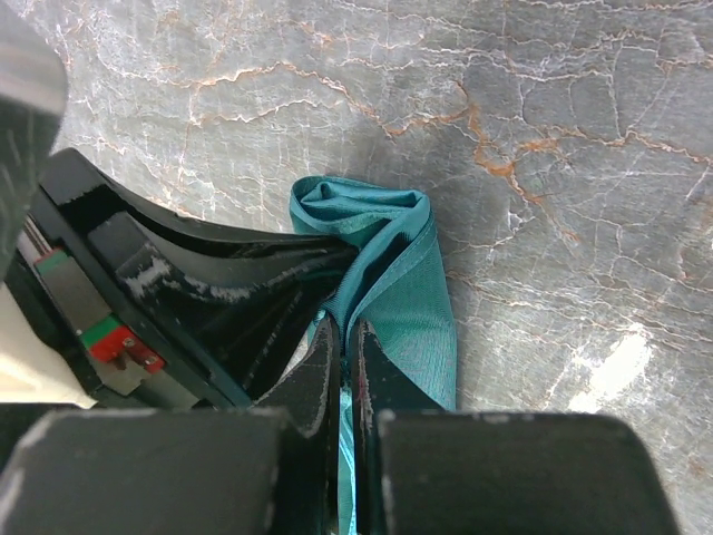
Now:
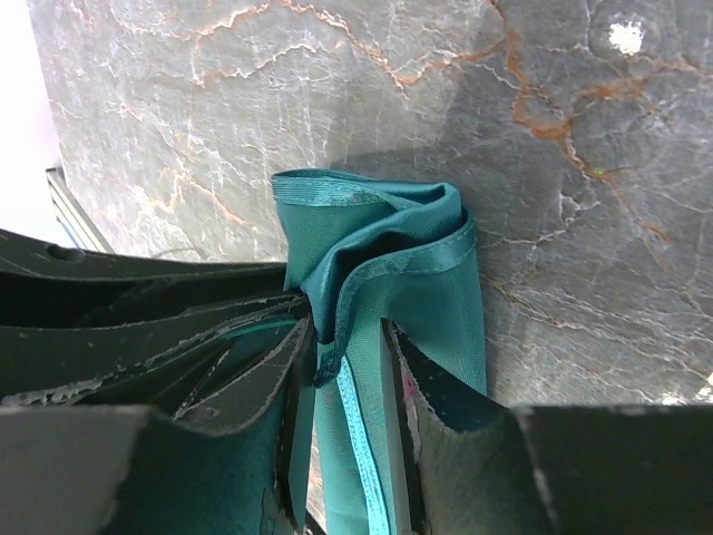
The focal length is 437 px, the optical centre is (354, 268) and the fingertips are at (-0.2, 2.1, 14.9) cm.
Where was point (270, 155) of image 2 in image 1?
[268, 186]
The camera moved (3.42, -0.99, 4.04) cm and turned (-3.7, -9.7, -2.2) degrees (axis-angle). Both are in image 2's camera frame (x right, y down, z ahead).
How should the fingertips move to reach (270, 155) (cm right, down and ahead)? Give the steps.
Same point in image 1: (268, 186)
Lens distortion: small
With the camera's turn undone = (268, 186) rotated by (3.7, 9.7, 2.2) degrees = (346, 156)
Shift in x = 346 − 270 = 76 px
Pixels from centre = 346 − 354 = -8 px
Depth = (focal length × move right − pixels from centre × move ahead) ÷ shift = (437 × 3.42 − (-8) × 4.04) ÷ 76 = (1494.54 − (-32.32)) ÷ 76 = 1526.86 ÷ 76 = 20.1 cm
Right of the camera = (x − centre x) × depth ÷ focal length = (270 − 354) × 20.1 ÷ 437 = -3.9 cm
Down from the camera = (y − centre y) × depth ÷ focal length = (155 − 268) × 20.1 ÷ 437 = -5.2 cm
From the fingertips = (right, down, depth) − fingertips = (-3.9, -5.2, 20.1) − (-0.2, 2.1, 14.9) = (-3.7, -7.3, 5.2) cm
Between the fingers? no
